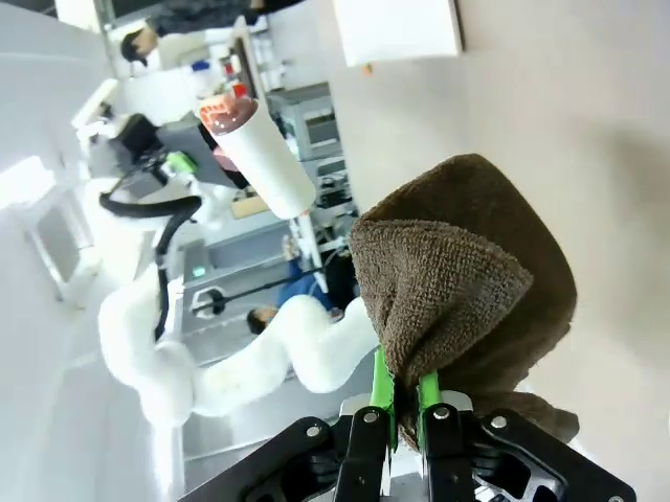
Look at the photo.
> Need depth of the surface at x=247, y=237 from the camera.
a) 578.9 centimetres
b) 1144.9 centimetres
a
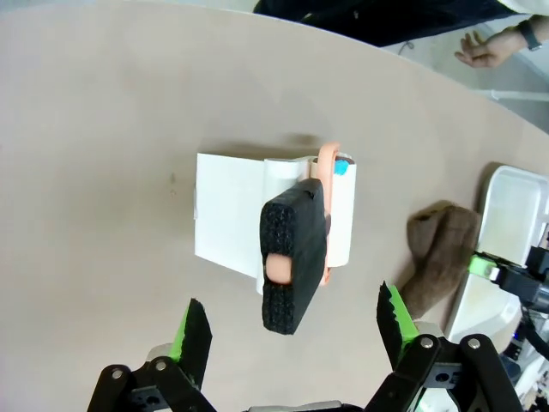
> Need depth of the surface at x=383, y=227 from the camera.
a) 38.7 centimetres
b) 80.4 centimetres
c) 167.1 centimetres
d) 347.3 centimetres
a
